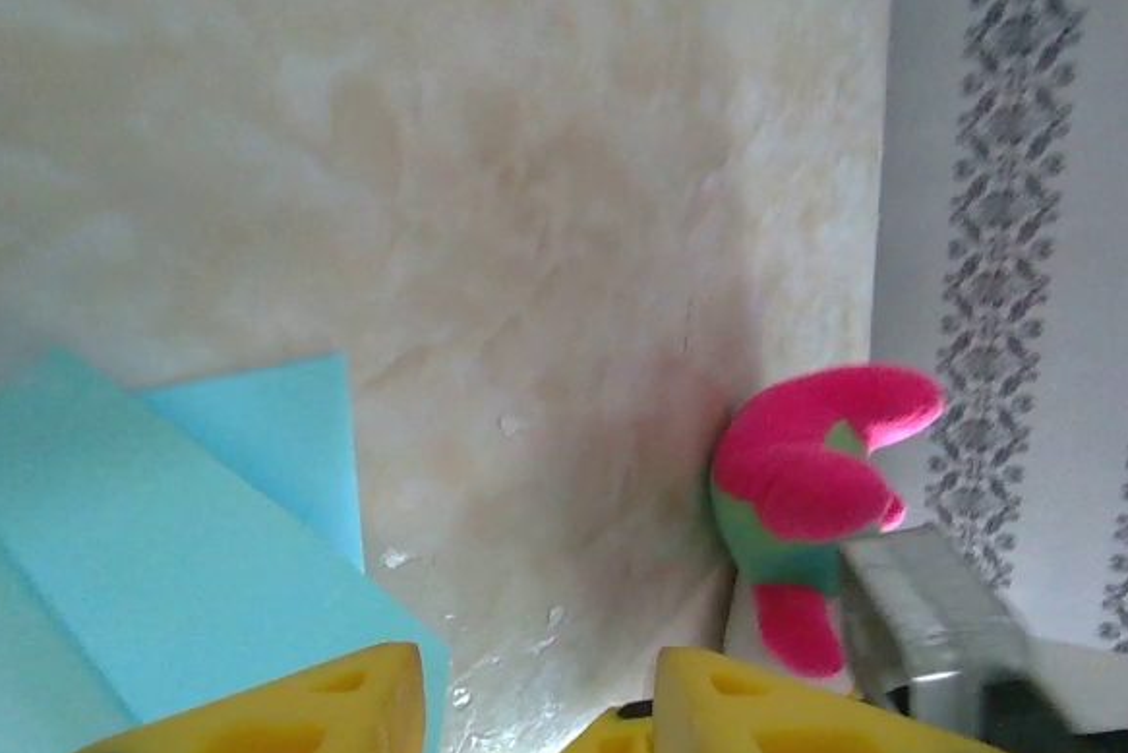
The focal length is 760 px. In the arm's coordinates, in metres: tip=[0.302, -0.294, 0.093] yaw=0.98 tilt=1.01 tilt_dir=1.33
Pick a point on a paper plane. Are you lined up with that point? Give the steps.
Paper plane: pixel (140, 533)
Where the gripper would land, going straight down: (178, 552)
Offset right in the picture: about -0.006 m
Offset up in the picture: about 0.006 m
Picture right, in the arm's axes = (cos(yaw), sin(yaw)) = (cos(0.98), sin(0.98)) = (0.557, 0.830)
Picture up, in the arm's axes = (-sin(yaw), cos(yaw)) = (-0.830, 0.557)
Move = offset right * picture right + offset up * picture up = -0.006 * (0.557, 0.830) + 0.006 * (-0.830, 0.557) = (-0.008, -0.002) m
New position = tip + move = (0.302, -0.294) + (-0.008, -0.002) = (0.294, -0.296) m
Length of the move = sqrt((-0.008)^2 + (-0.002)^2) = 0.008 m
Lined up (within 0.02 m)? 0.008 < 0.02, so yes
